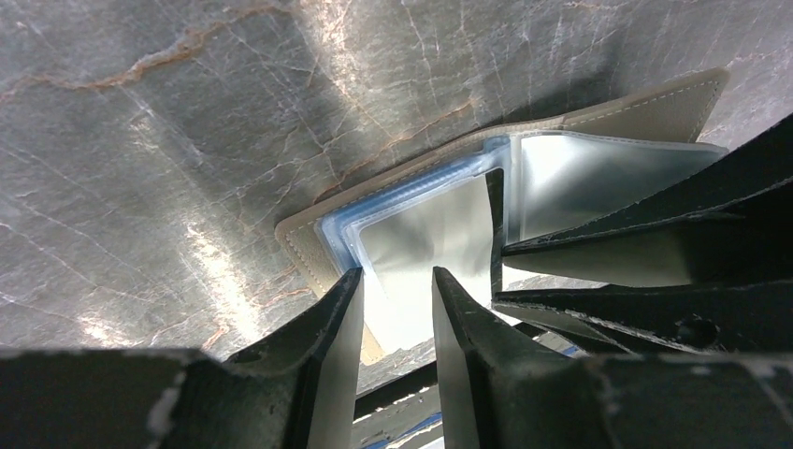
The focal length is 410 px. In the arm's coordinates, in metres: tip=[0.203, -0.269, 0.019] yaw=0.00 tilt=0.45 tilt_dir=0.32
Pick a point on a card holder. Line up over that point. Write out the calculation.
Card holder: at (645, 105)
Where the gripper would land: (388, 260)
Gap right in the image ≈ 0.105 m
Gap up in the image ≈ 0.045 m
Image right, in the arm's axes = (cos(yaw), sin(yaw)) = (cos(0.00), sin(0.00)) = (1.000, 0.000)
Image up, in the arm's axes = (-sin(yaw), cos(yaw)) = (0.000, 1.000)
Move = gap right × image right + gap up × image up = 0.105 × (1.000, 0.000) + 0.045 × (0.000, 1.000) = (0.105, 0.045) m
Goal = tip + move = (0.203, -0.269) + (0.105, 0.045) = (0.308, -0.224) m
Length of the move = √(0.105² + 0.045²) = 0.114 m
Lined up before the move (within 0.02 m)? 0.114 ≥ 0.02, so no
